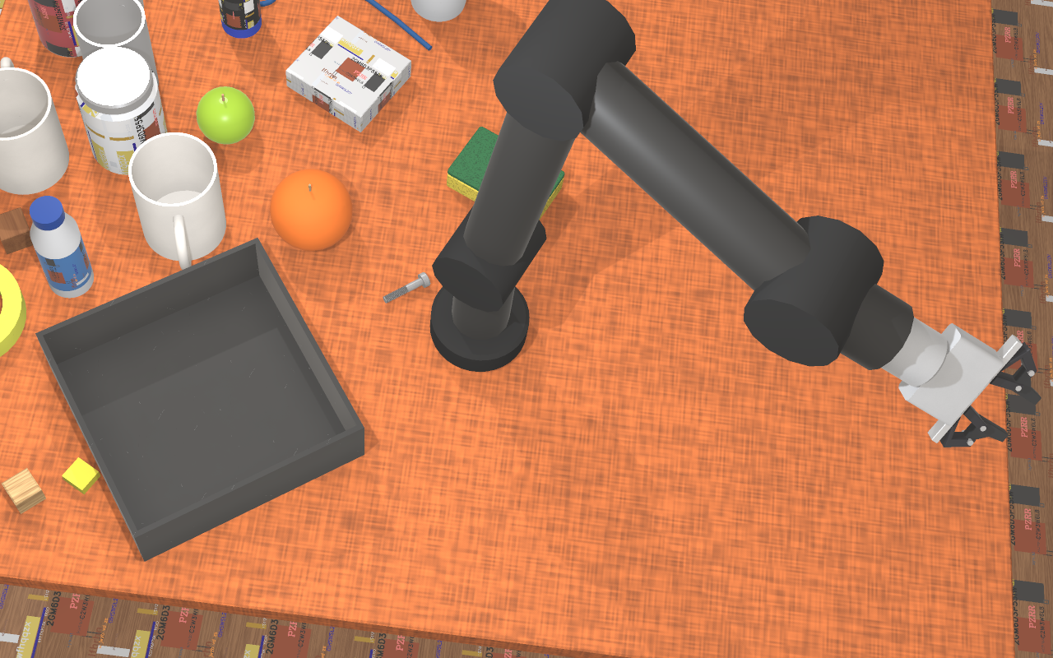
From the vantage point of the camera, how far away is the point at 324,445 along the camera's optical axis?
142.5cm

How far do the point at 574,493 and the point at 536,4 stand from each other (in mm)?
589

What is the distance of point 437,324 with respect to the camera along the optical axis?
152.9 centimetres

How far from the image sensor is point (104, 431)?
4.860 ft

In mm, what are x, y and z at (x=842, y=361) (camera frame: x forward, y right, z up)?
(1592, 326, -33)

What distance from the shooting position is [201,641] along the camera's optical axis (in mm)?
2135

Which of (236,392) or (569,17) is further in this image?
(236,392)

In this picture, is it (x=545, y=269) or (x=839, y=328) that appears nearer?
(x=839, y=328)

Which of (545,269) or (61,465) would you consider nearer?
(61,465)

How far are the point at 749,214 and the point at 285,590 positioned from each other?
1.971 ft

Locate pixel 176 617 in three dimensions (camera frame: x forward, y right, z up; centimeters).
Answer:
(214.7, -48.6, -40.0)

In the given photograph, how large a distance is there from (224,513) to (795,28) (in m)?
0.854

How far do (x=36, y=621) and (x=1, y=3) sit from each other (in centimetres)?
106.0

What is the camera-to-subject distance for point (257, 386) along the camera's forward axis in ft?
4.976

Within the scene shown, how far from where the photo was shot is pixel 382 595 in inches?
56.67

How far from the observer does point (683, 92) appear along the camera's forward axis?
172.2 centimetres

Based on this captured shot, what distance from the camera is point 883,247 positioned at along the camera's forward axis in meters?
1.657
